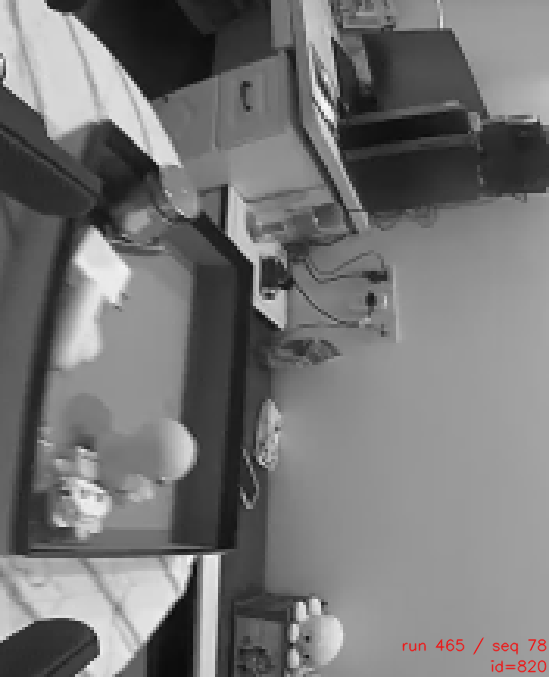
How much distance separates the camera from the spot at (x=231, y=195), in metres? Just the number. 1.3
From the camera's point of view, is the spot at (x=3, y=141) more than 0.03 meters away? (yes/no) Yes
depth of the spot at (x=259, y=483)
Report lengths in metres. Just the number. 1.3
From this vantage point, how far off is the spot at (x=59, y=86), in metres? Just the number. 0.3
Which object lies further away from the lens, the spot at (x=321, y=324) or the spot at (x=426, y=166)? spot at (x=321, y=324)
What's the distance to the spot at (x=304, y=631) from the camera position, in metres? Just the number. 1.0
